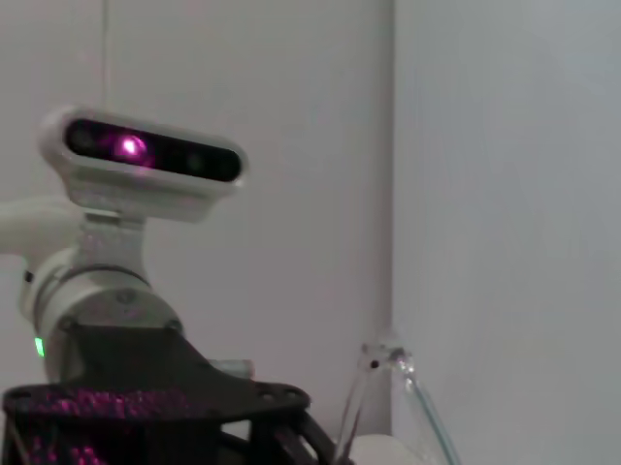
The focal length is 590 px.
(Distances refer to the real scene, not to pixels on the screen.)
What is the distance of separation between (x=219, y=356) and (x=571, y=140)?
479 mm

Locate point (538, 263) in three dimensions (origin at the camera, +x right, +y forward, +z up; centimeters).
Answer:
(20.2, 54.2, -2.7)

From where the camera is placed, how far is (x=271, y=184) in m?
0.744

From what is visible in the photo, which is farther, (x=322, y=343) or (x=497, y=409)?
(x=322, y=343)

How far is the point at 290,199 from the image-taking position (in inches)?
29.72

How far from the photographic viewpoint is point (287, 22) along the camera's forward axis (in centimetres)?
72.5

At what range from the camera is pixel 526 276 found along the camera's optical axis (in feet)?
1.828

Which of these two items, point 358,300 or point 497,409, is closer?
point 497,409

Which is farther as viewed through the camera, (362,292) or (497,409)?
(362,292)

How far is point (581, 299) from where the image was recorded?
0.497 metres

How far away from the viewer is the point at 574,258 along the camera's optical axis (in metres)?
0.503

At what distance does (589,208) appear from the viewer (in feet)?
1.599

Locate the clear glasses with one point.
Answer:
[383, 363]

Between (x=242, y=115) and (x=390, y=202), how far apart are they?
9.14 inches

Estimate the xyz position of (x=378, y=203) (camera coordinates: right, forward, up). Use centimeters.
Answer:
(8.4, 79.6, 4.1)

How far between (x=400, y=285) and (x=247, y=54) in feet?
1.157

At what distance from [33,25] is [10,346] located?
35.2cm

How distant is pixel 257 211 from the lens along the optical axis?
0.742 meters
